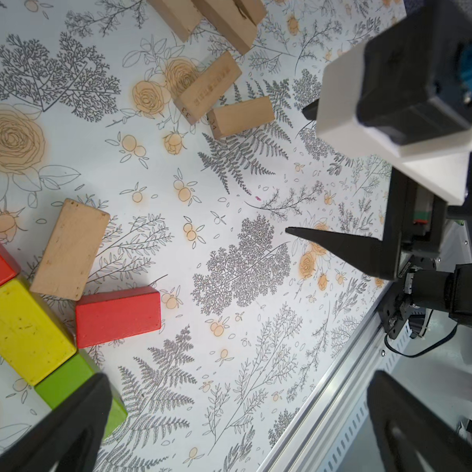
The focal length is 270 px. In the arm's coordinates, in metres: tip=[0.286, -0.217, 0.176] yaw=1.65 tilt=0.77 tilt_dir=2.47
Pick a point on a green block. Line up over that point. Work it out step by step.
Green block: pixel (78, 369)
Going straight down, the gripper lands at: (141, 314)
Gap right in the picture ≈ -0.040 m
Gap up in the picture ≈ -0.029 m
Picture right, in the arm's axes = (cos(yaw), sin(yaw)) = (cos(1.65), sin(1.65)) = (-0.079, 0.997)
Picture up, in the arm's axes = (-sin(yaw), cos(yaw)) = (-0.997, -0.079)
Move = gap right * picture right + gap up * picture up = -0.040 * (-0.079, 0.997) + (-0.029) * (-0.997, -0.079) = (0.032, -0.038) m
Target = tip + move = (0.286, -0.217) + (0.032, -0.038) = (0.318, -0.255) m
Length of the move = sqrt(0.032^2 + (-0.038)^2) = 0.050 m
Lined up already (within 0.02 m)? 0.050 >= 0.02, so no
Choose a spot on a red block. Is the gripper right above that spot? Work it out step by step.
Red block: pixel (122, 313)
Going straight down, the gripper lands at: (141, 314)
Gap right in the picture ≈ -0.014 m
Gap up in the picture ≈ 0.002 m
Picture right, in the arm's axes = (cos(yaw), sin(yaw)) = (cos(1.65), sin(1.65)) = (-0.079, 0.997)
Picture up, in the arm's axes = (-sin(yaw), cos(yaw)) = (-0.997, -0.079)
Move = gap right * picture right + gap up * picture up = -0.014 * (-0.079, 0.997) + 0.002 * (-0.997, -0.079) = (-0.001, -0.014) m
Target = tip + move = (0.286, -0.217) + (-0.001, -0.014) = (0.285, -0.231) m
Length of the move = sqrt((-0.001)^2 + (-0.014)^2) = 0.014 m
Lined up (within 0.02 m)? 0.014 < 0.02, so yes
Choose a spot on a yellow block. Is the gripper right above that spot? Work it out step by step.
Yellow block: pixel (12, 317)
Going straight down, the gripper lands at: (141, 314)
Gap right in the picture ≈ -0.077 m
Gap up in the picture ≈ 0.008 m
Picture right, in the arm's axes = (cos(yaw), sin(yaw)) = (cos(1.65), sin(1.65)) = (-0.079, 0.997)
Picture up, in the arm's axes = (-sin(yaw), cos(yaw)) = (-0.997, -0.079)
Move = gap right * picture right + gap up * picture up = -0.077 * (-0.079, 0.997) + 0.008 * (-0.997, -0.079) = (-0.002, -0.077) m
Target = tip + move = (0.286, -0.217) + (-0.002, -0.077) = (0.284, -0.294) m
Length of the move = sqrt((-0.002)^2 + (-0.077)^2) = 0.077 m
Lined up (within 0.02 m)? 0.077 >= 0.02, so no
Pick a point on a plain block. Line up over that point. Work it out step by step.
Plain block: pixel (75, 240)
Going straight down, the gripper lands at: (141, 314)
Gap right in the picture ≈ -0.045 m
Gap up in the picture ≈ 0.052 m
Picture right, in the arm's axes = (cos(yaw), sin(yaw)) = (cos(1.65), sin(1.65)) = (-0.079, 0.997)
Picture up, in the arm's axes = (-sin(yaw), cos(yaw)) = (-0.997, -0.079)
Move = gap right * picture right + gap up * picture up = -0.045 * (-0.079, 0.997) + 0.052 * (-0.997, -0.079) = (-0.048, -0.049) m
Target = tip + move = (0.286, -0.217) + (-0.048, -0.049) = (0.238, -0.266) m
Length of the move = sqrt((-0.048)^2 + (-0.049)^2) = 0.069 m
Lined up already (within 0.02 m)? 0.069 >= 0.02, so no
